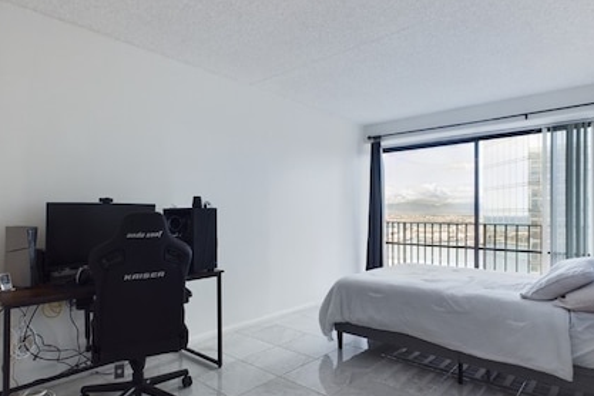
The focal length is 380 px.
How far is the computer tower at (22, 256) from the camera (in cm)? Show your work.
Endpoints: (21, 225), (20, 287)
Real span: about 36.9 cm
Span in pixels = sqrt((21 - 20)^2 + (287 - 225)^2) = 62 px
Distance = focal length * real span / span in pixels = 380 * 36.9 / 62 = 226.2 cm
